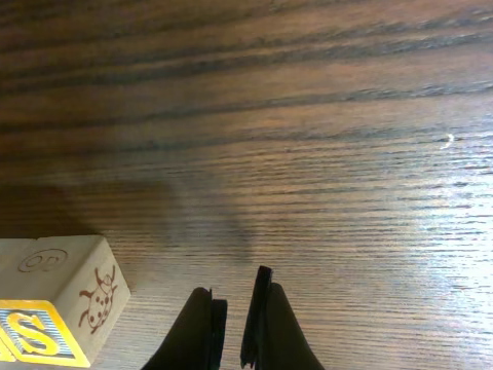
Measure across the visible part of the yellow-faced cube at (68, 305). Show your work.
True span ≈ 4.0 cm
Edges: (20, 258), (104, 341)
Apparent span = √((104 - 20)² + (341 - 258)²) = 118 px
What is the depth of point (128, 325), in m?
0.142
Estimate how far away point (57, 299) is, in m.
0.094
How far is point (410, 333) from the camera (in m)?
0.109
